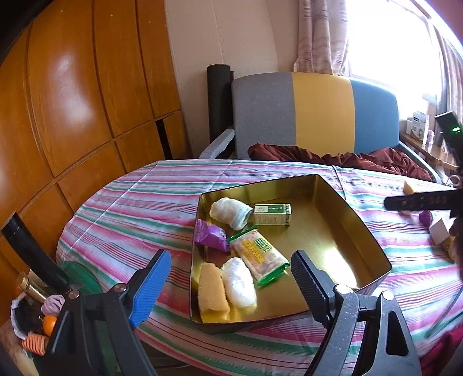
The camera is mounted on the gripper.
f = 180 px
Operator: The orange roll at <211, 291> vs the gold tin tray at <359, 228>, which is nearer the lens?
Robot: It looks like the orange roll is nearer.
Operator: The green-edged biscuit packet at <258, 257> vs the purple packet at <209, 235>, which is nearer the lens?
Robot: It looks like the green-edged biscuit packet is nearer.
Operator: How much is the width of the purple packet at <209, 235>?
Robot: 56 mm, roughly.
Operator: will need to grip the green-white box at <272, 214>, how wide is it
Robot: Best guess: 42 mm.
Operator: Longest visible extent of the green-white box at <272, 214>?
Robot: Best guess, 72 mm.
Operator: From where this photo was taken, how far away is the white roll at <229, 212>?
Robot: I'd estimate 331 mm.
